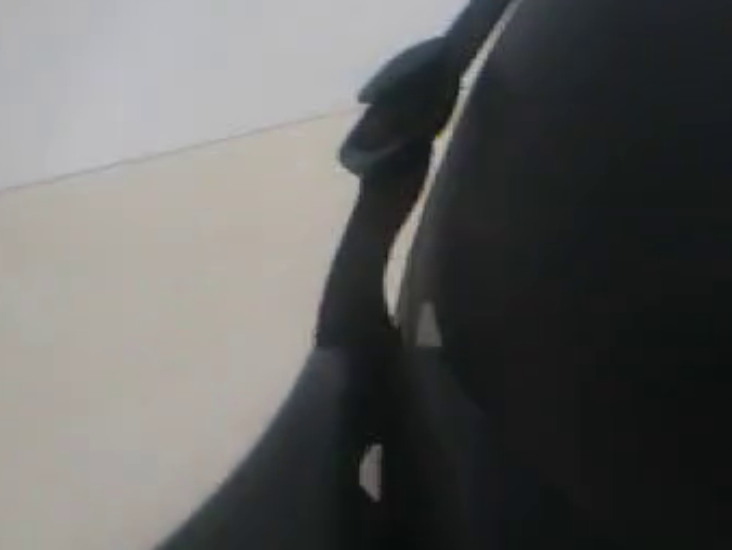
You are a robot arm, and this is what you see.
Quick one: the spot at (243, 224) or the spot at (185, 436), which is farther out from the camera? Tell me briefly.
The spot at (243, 224) is more distant.

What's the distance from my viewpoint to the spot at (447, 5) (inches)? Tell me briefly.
Maybe 36.8 inches.

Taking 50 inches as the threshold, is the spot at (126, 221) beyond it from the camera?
nope

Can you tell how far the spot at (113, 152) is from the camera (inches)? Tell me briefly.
29.6 inches or so.

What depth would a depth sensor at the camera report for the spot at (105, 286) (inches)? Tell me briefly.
27.3 inches from the camera.

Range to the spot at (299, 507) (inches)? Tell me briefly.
Depth: 3.3 inches.

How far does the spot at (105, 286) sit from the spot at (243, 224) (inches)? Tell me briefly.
Just about 5.7 inches.

